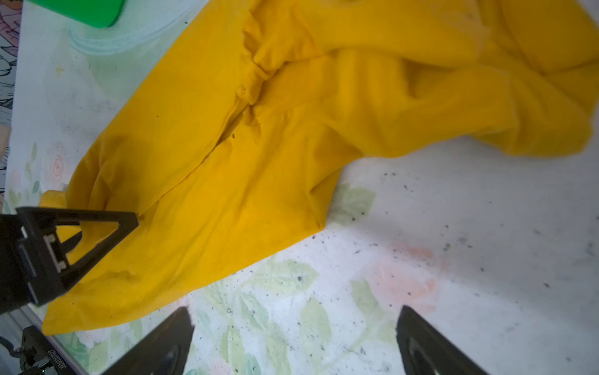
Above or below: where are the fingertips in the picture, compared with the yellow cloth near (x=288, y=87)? In the picture, the fingertips are below the yellow cloth near (x=288, y=87).
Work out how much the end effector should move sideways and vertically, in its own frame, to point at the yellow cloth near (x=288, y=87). It's 2 millimeters to the left and 85 millimeters up.
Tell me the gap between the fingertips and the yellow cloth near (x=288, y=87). 149 millimeters, roughly.
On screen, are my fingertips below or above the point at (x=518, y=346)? The fingertips appear above the point at (x=518, y=346) in the picture.
